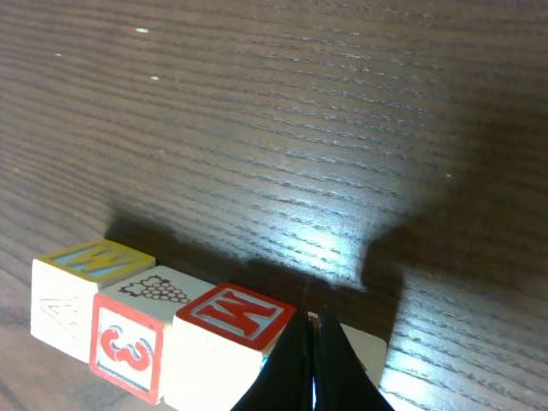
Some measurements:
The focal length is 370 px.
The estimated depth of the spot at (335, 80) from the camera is 4.4 inches.
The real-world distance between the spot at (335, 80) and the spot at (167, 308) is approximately 3.5 inches.
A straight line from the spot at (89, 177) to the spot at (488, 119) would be 5.8 inches long.
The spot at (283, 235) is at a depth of 4.9 inches.
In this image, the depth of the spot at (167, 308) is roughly 4.7 inches.
